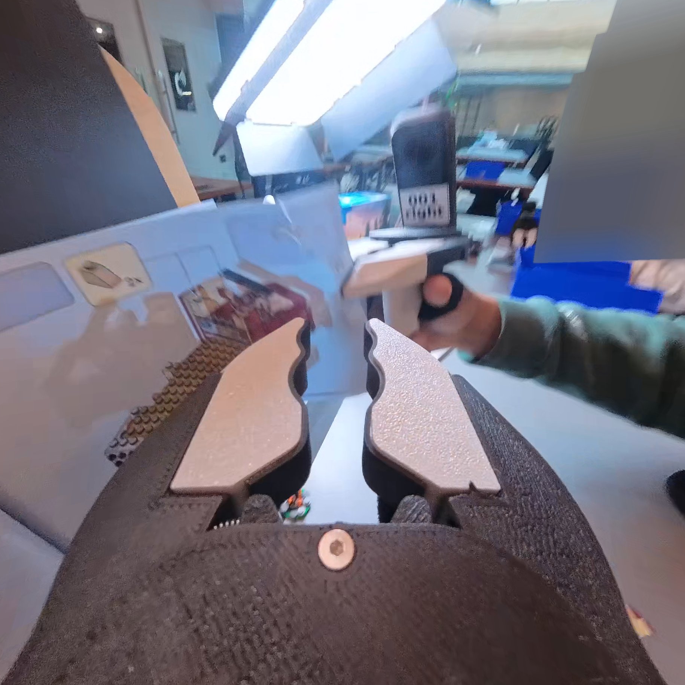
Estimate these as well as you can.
### please estimate depth for the blurred Lego box located at (x=364, y=213)
around 54.3 centimeters

### Give an estimate of the distance between the lit studio light panel located at (x=321, y=50) and the booklet located at (x=96, y=353).
around 45.0 centimeters

### nearer the camera? the booklet located at (x=96, y=353) or the lit studio light panel located at (x=321, y=50)
the booklet

### Would you say the surface at (x=556, y=18) sits under 200 centimeters away from the camera? (yes/no)
no

### which one is more distant the surface at (x=497, y=391) or the surface at (x=531, y=103)
the surface at (x=531, y=103)

### Find the depth of the surface at (x=290, y=113).
around 48.5 centimeters

